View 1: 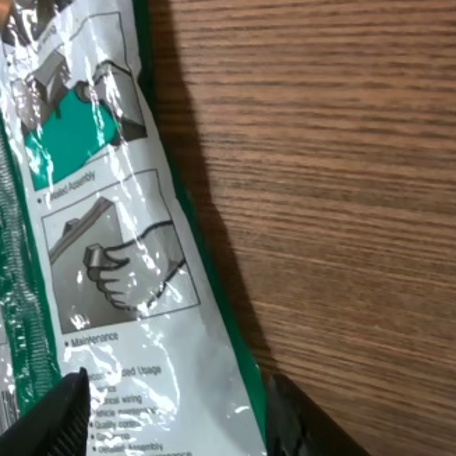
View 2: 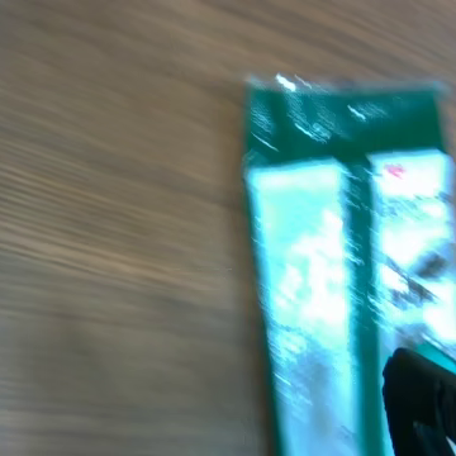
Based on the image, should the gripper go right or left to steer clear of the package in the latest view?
left
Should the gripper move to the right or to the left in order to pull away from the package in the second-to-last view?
right
